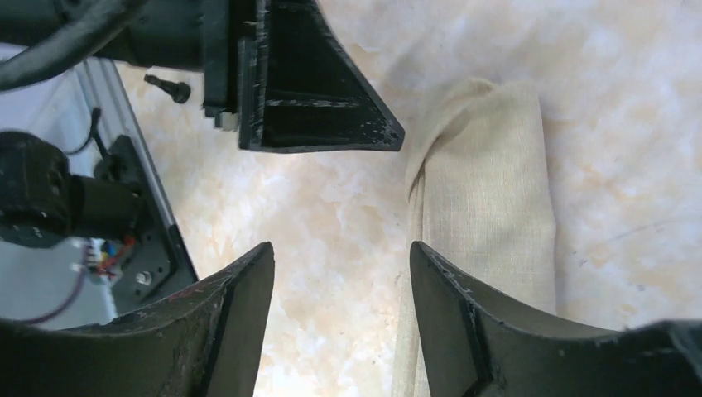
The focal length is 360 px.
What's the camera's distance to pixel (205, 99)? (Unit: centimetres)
Depth: 15.8 cm.

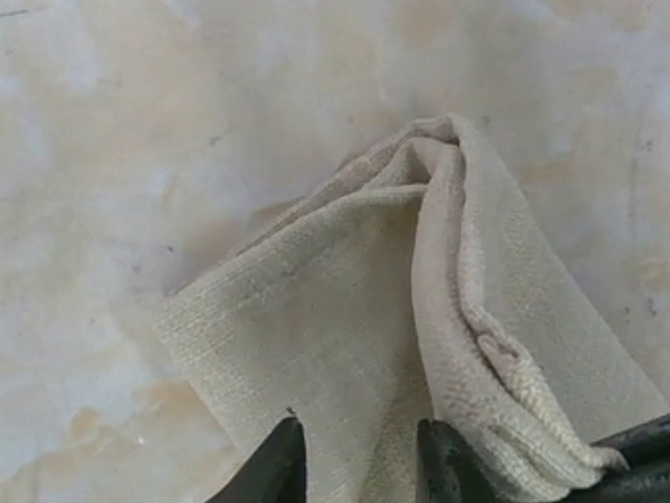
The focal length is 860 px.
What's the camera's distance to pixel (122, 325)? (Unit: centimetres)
Depth: 18.1 cm.

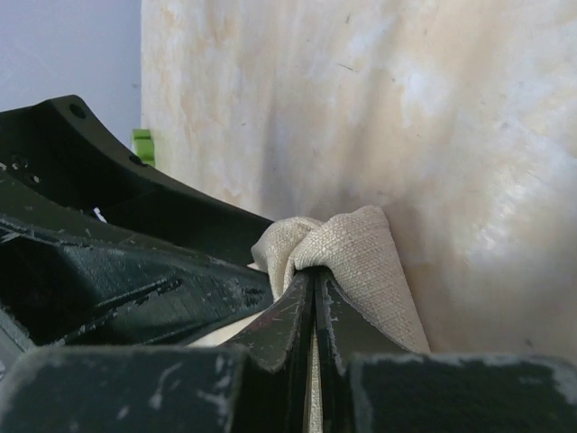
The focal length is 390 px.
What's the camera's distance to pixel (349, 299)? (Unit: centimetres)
Depth: 10.7 cm.

